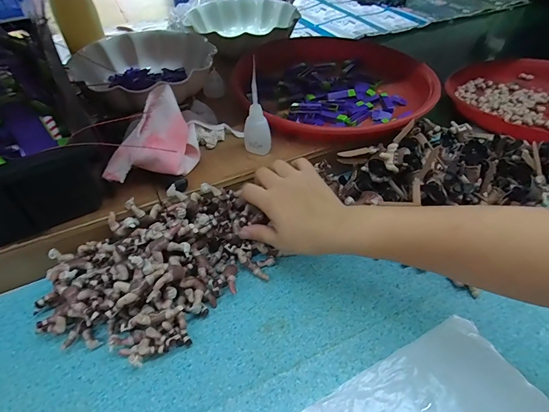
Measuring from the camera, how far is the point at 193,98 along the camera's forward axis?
53.1 centimetres

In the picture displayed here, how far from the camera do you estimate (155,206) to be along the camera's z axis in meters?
0.393

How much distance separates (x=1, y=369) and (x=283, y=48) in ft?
2.051

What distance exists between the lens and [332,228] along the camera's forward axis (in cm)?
31.7

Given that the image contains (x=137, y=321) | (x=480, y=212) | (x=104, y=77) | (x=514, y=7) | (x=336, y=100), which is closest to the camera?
(x=480, y=212)

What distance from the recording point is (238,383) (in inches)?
12.50

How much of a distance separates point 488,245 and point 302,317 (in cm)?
18.9

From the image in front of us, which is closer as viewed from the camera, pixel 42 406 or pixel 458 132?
pixel 42 406

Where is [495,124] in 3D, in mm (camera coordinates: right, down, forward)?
(362, -134, 559)

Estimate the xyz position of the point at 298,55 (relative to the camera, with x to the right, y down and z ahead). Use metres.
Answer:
(0.047, -0.287, 0.651)

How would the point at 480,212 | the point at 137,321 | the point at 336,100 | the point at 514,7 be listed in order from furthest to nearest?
1. the point at 514,7
2. the point at 336,100
3. the point at 137,321
4. the point at 480,212

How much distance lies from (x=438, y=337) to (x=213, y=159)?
330 millimetres

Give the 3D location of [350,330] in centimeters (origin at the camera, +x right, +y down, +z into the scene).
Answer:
(7.8, 12.8, 35.2)

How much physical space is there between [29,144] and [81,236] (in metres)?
0.109

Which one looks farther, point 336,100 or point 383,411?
point 336,100

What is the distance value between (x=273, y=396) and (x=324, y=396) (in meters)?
0.047

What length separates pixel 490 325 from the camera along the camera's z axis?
1.169 ft

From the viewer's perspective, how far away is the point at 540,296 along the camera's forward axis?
0.258 m

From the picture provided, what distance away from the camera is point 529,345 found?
342mm

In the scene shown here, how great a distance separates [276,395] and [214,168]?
266mm

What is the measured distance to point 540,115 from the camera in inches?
22.96

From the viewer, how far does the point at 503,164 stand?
1.541 feet

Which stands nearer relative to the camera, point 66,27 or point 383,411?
point 383,411
